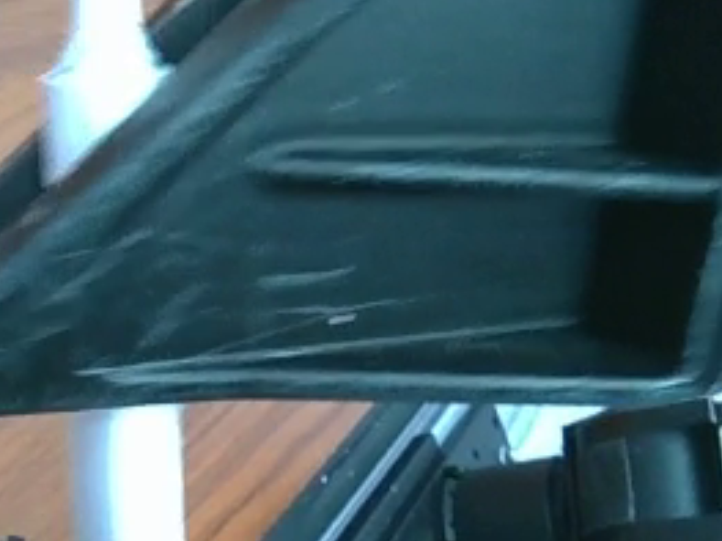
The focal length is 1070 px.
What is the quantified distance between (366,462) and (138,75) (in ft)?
1.42

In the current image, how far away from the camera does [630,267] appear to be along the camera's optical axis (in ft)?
0.41

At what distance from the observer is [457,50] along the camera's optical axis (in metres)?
0.11

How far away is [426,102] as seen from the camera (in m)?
0.11

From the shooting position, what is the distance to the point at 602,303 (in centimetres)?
12.6

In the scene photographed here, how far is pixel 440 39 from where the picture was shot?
108 millimetres

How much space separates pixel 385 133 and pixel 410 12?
11 millimetres

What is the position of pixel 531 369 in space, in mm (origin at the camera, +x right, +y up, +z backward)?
(18, -11, -120)

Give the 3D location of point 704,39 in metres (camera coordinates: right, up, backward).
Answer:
(0.033, 0.022, -0.115)

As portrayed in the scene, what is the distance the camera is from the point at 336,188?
10.8 centimetres

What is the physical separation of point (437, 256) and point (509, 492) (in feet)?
1.41

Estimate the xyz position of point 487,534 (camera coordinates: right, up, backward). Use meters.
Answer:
(0.061, -0.128, -0.526)

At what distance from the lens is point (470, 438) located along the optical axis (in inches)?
23.85

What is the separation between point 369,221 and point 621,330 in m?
0.03

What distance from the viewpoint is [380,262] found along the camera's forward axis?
11.3 cm

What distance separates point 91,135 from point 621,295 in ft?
0.20

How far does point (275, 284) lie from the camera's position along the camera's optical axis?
0.11 m

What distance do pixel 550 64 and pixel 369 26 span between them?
0.81 inches
